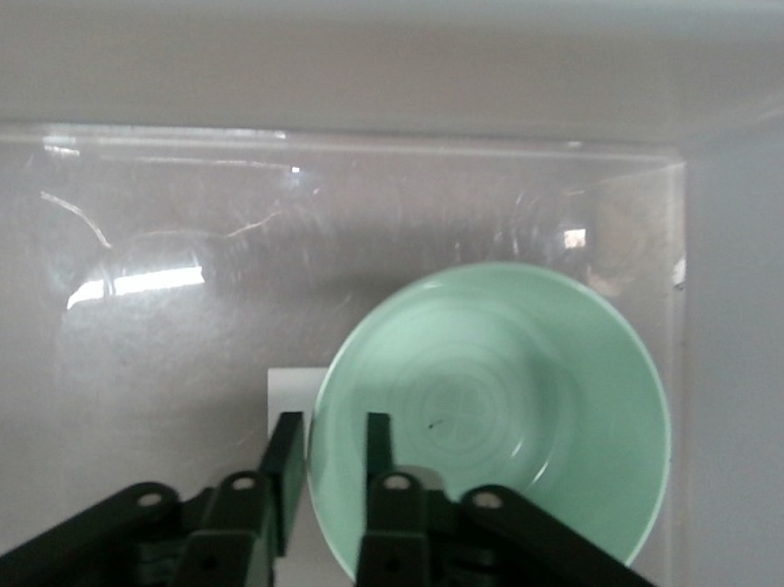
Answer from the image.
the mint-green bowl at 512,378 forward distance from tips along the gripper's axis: 6 cm
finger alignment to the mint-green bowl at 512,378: right: 7 cm, up: 1 cm
